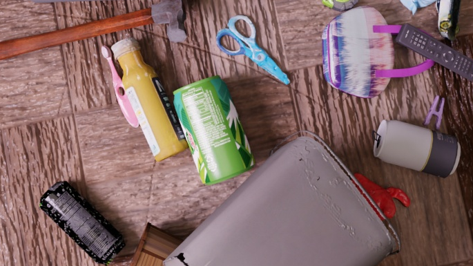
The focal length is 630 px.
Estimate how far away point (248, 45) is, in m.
0.97
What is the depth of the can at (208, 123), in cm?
92.7
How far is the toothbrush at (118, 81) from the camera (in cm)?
96.4
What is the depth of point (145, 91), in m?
0.92
